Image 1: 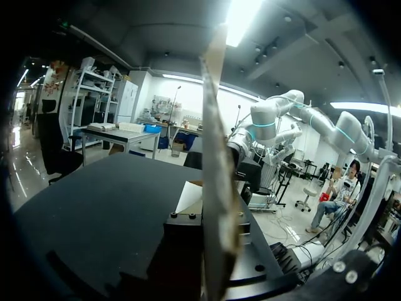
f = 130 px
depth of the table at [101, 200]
around 0.27 m
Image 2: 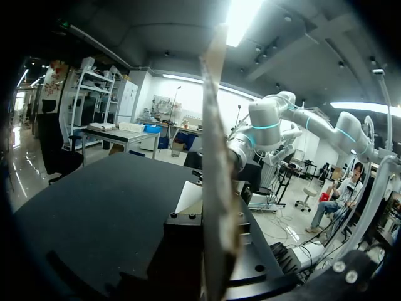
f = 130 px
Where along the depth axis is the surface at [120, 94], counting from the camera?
around 2.76 m
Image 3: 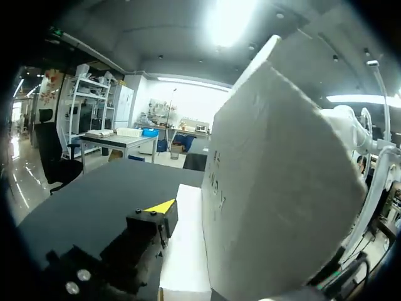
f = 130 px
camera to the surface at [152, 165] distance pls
around 0.69 m
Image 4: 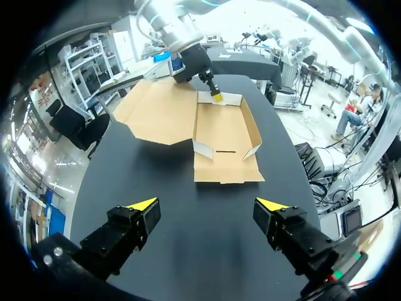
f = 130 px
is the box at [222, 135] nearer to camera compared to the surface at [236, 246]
no
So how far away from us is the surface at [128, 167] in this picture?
around 0.33 m
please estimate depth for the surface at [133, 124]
around 0.21 m
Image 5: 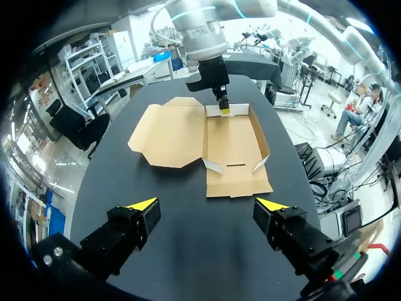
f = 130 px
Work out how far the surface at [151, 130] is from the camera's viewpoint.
around 0.31 m
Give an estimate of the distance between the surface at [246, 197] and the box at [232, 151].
around 0.13 m
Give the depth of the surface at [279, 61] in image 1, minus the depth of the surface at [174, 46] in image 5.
-0.89 m
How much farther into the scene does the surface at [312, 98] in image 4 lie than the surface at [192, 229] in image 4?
around 1.70 m
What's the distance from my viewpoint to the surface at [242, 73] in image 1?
around 3.82 m
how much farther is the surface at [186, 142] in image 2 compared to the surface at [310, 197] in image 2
around 1.60 m
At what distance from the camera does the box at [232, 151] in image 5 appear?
around 0.33 m
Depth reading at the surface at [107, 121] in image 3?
around 2.73 m
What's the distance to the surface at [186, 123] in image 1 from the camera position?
around 4.42 m
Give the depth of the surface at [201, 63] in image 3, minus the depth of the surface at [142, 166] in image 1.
3.09 m
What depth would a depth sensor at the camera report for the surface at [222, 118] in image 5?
around 0.42 m
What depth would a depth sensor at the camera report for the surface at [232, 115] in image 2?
around 4.63 m
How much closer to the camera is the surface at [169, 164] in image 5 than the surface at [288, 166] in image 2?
1.49 m
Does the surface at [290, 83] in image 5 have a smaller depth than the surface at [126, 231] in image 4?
no
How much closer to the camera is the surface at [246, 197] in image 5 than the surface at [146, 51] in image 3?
2.58 m
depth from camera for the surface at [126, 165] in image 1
around 0.54 m
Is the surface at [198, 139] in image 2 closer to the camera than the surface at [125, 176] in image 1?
no
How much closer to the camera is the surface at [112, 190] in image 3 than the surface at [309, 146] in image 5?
0.74 m
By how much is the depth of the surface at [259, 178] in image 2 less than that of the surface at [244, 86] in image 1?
2.73 m
